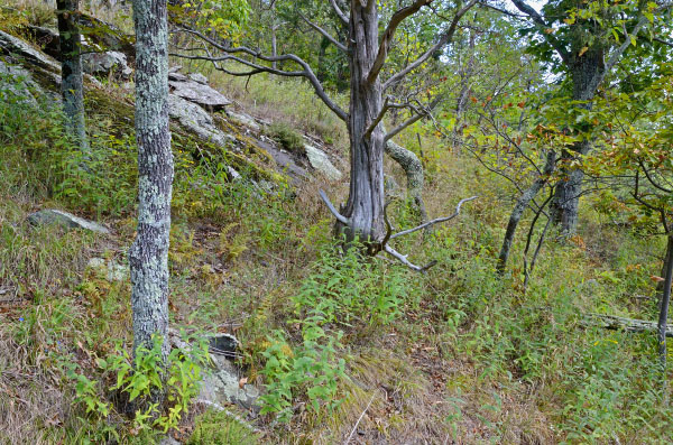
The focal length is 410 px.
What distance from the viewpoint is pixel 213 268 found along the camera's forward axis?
461cm

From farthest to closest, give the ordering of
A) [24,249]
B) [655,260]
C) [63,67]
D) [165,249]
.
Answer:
[655,260] → [63,67] → [24,249] → [165,249]

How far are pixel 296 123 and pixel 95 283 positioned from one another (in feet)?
24.3

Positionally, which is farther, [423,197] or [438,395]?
[423,197]

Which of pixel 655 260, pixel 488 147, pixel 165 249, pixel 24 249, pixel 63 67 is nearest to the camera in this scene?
pixel 165 249

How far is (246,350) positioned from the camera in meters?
3.50

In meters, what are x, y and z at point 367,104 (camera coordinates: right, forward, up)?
(0.38, 5.05, 1.47)

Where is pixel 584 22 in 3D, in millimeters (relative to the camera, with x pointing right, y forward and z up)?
(4179, 6812, 3358)

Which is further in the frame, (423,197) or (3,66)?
(423,197)

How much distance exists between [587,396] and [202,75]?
30.6ft

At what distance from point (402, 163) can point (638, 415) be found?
533cm

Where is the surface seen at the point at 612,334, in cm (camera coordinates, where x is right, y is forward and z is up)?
(346, 507, -140)

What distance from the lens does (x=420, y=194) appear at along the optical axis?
7.34 metres

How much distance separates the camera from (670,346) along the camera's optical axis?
201 inches

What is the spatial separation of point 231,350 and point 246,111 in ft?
23.6

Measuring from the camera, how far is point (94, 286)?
345 cm

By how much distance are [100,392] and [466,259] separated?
15.7ft

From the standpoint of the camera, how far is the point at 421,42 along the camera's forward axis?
10727 mm

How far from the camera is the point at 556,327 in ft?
15.7

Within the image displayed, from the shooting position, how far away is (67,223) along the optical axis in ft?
13.3

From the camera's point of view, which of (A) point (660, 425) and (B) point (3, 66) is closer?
(A) point (660, 425)

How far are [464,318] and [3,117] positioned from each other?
5933 millimetres

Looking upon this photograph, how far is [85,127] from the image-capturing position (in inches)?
206
